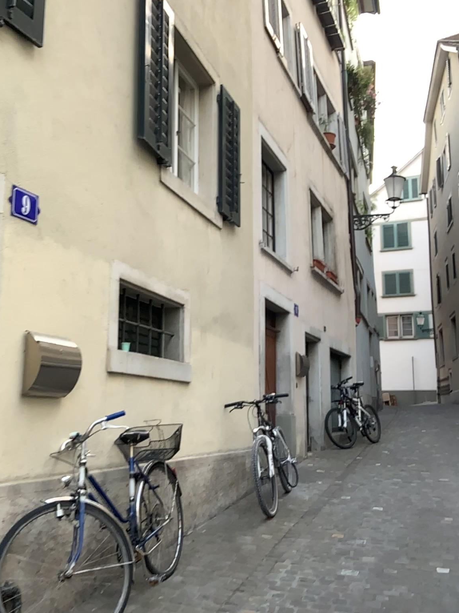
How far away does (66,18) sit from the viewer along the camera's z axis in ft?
12.7

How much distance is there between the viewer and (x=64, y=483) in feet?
11.3

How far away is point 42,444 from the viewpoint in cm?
343

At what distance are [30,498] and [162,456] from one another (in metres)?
1.23

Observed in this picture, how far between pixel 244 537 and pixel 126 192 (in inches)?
105

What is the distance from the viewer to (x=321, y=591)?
146 inches

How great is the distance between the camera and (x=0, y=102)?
3246mm

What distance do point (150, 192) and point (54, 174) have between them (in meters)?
1.29

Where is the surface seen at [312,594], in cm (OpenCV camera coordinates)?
(47, 163, 367)

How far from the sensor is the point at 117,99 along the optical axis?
441cm

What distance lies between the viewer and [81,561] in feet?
12.0

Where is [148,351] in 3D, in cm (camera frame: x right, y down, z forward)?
(-61, 33, 478)

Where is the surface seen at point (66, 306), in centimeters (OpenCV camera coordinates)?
(-94, 0, 371)

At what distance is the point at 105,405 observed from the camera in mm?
4056

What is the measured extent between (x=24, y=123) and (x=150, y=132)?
151 centimetres

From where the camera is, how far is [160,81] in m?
4.89
